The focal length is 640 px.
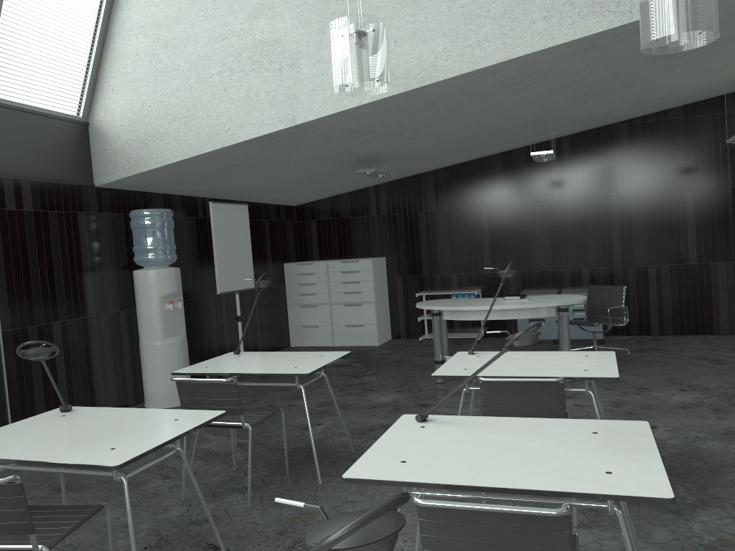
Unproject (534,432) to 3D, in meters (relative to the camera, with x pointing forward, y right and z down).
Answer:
(2.20, 0.58, 0.54)

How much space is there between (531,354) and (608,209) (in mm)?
4937

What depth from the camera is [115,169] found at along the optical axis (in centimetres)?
542

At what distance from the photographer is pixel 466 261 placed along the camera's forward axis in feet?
28.1

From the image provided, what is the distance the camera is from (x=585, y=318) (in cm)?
715

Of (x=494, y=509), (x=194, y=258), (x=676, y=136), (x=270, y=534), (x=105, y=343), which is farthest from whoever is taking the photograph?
(x=676, y=136)

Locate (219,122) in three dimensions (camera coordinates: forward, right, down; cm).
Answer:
(508, -118, -122)

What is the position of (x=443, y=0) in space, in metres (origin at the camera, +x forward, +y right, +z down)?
(4.50, 0.54, -1.95)

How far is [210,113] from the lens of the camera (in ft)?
16.7

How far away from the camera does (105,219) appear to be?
5.60m

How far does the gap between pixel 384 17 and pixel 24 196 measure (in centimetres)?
300

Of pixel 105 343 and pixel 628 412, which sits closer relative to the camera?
pixel 628 412

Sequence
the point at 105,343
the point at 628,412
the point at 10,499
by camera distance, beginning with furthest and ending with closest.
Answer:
the point at 105,343 > the point at 628,412 > the point at 10,499

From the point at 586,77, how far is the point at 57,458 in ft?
15.8

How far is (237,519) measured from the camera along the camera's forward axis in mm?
3226

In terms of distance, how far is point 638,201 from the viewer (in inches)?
308

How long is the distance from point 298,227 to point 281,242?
1.85 ft

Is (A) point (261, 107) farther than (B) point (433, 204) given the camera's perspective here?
No

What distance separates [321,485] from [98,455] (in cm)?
163

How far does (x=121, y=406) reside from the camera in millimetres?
5679

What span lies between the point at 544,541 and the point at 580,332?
21.0 feet

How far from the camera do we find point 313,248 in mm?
9255

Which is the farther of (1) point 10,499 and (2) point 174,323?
(2) point 174,323
